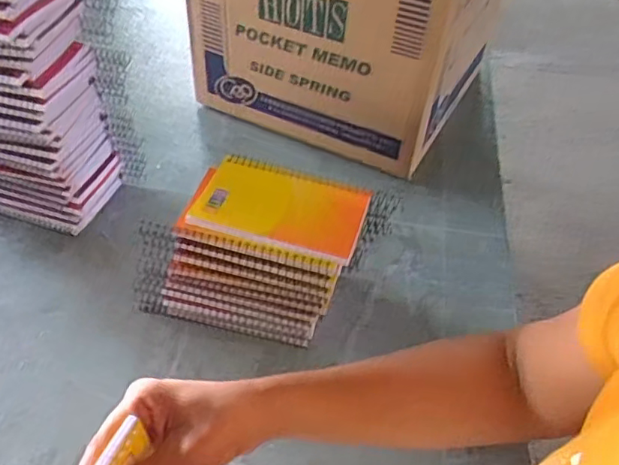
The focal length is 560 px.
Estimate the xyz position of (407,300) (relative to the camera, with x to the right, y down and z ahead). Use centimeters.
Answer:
(9.2, 6.3, 53.5)

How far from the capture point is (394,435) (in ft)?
1.28

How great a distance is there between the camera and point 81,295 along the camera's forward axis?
0.51 m

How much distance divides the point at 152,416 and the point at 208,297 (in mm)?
152

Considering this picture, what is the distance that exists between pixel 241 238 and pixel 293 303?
67 millimetres

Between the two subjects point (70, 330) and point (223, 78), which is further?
point (223, 78)

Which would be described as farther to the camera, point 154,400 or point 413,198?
point 413,198

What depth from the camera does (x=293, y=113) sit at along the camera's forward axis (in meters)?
0.66

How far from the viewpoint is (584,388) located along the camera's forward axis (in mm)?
396

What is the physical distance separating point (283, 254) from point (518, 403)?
0.634 feet

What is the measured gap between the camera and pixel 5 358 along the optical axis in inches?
18.44

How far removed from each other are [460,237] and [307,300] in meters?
0.23

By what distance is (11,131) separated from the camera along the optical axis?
47.3 cm

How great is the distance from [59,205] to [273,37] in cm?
28.3

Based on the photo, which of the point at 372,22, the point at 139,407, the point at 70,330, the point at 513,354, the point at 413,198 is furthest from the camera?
the point at 413,198

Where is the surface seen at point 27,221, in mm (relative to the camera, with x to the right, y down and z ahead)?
(-295, -11, 573)

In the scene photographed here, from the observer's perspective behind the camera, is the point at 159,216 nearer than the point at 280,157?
Yes

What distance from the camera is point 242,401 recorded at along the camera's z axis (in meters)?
0.34

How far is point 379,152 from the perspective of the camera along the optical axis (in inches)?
25.05

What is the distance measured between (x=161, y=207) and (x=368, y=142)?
0.24 metres

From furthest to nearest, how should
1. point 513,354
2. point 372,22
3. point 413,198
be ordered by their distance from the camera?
point 413,198 > point 372,22 > point 513,354

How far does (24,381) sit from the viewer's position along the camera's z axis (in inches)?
17.92

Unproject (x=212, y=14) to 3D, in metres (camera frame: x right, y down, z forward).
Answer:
(-0.108, -0.243, 0.613)
